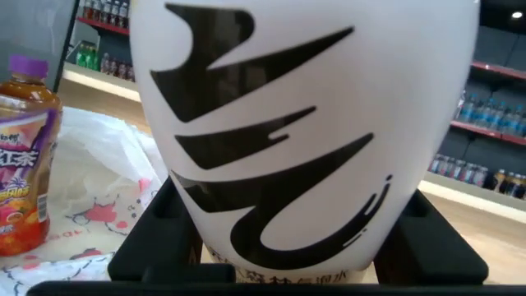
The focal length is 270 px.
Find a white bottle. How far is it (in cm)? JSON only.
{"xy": [304, 123], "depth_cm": 5.1}
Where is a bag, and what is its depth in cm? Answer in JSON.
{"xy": [98, 197], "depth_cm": 42.5}
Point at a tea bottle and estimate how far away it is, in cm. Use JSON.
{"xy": [23, 164], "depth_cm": 28.4}
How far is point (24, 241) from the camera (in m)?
0.30
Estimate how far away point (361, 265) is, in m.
0.08
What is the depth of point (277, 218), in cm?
6.3
